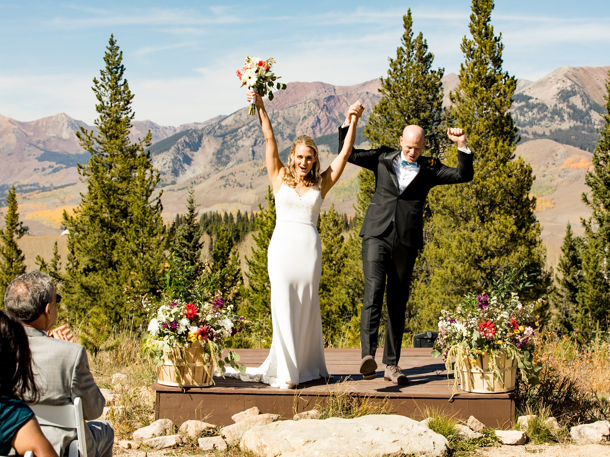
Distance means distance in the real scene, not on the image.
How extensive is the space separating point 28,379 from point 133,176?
1688 cm

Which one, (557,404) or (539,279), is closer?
(557,404)

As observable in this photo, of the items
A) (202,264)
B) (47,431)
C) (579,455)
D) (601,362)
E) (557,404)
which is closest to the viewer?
(47,431)

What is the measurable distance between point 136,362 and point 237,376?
2460 mm

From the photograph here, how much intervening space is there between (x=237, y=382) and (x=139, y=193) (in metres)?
11.8

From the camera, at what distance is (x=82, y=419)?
275 cm

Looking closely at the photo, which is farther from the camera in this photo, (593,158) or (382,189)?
(593,158)

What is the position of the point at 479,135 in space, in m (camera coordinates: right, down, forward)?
(4.48, -2.39, 15.18)

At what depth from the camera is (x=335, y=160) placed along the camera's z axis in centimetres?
528

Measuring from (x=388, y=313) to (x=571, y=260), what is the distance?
64.3 feet

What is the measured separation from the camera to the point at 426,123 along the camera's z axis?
58.9 feet

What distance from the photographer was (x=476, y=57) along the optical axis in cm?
1569

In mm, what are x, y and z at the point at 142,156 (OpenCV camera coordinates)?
(-4757, -2095, 17115)

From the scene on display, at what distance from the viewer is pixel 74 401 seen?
2727 mm

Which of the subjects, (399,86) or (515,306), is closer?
(515,306)

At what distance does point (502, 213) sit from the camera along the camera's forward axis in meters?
15.1

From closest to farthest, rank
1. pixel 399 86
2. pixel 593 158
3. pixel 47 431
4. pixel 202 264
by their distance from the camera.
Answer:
pixel 47 431 → pixel 202 264 → pixel 399 86 → pixel 593 158

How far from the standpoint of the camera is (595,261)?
829 inches

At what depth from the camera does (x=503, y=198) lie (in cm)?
1513

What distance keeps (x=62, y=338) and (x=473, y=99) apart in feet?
46.3

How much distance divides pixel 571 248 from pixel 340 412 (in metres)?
20.3

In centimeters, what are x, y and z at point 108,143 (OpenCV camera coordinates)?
(-619, -268, 1842)

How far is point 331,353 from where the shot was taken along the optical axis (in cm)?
702
